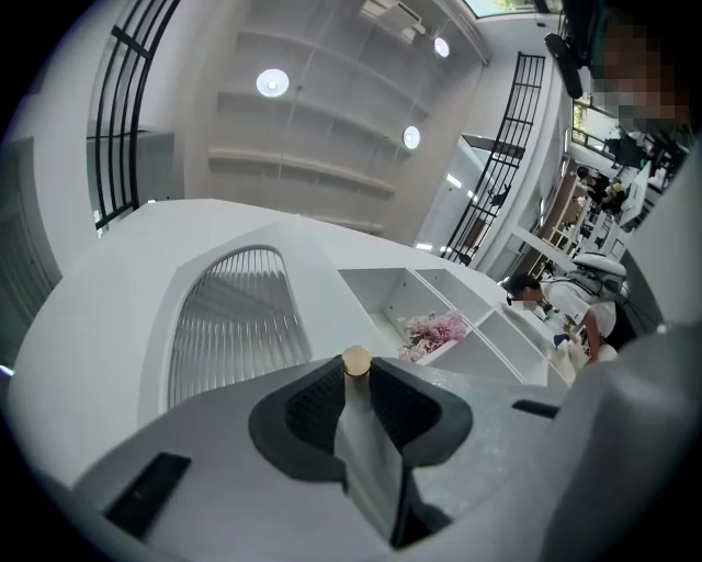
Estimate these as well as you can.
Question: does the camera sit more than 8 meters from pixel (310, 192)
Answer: No

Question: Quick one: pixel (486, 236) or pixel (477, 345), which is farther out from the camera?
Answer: Pixel (486, 236)

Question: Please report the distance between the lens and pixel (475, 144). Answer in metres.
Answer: About 3.58 meters

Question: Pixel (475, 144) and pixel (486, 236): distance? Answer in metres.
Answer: About 3.30 meters

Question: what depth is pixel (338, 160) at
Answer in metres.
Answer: About 3.88 meters

